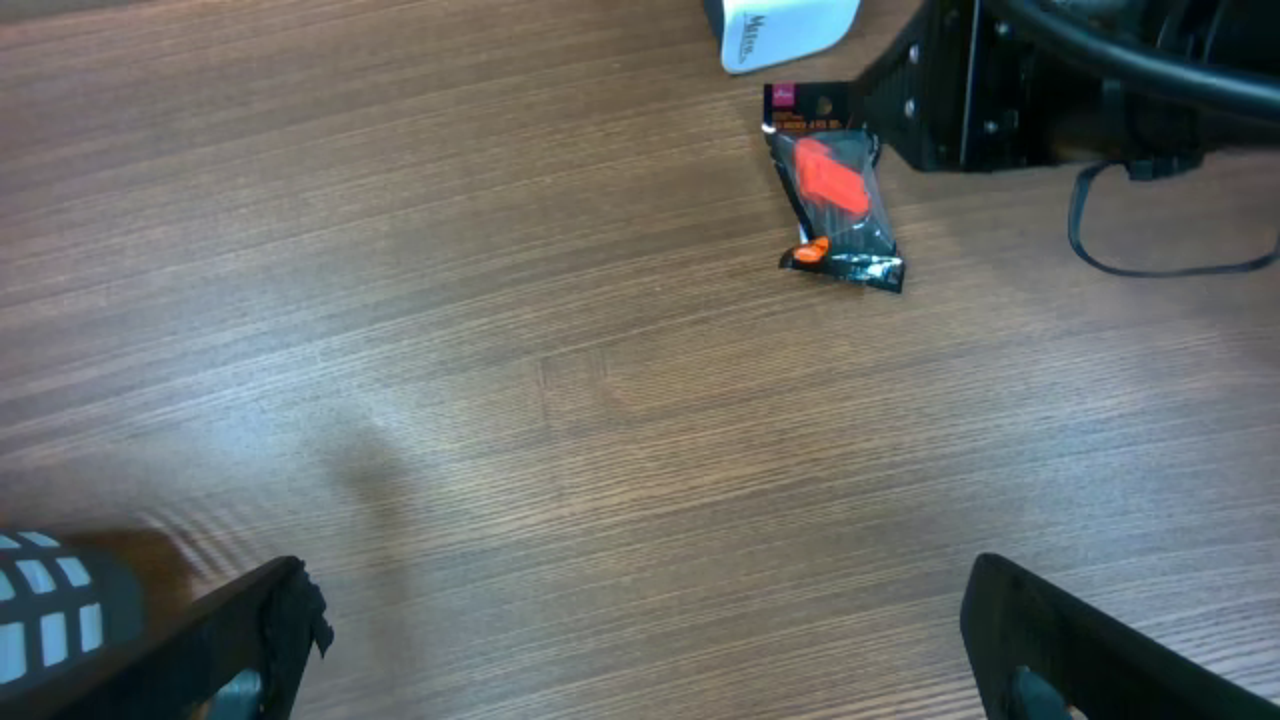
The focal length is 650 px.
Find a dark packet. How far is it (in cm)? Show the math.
Pixel: (825, 153)
Edges: (821, 85), (844, 281)
Size in pixels = √((844 − 821)² + (281 − 85)²) = 197 px
Actual size ≈ 12.6 cm
Distance from the camera = focal length × actual size / size in pixels = 650 × 12.6 / 197 = 41.6 cm
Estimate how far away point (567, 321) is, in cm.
39.4
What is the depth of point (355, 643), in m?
0.361
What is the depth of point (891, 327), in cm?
39.7
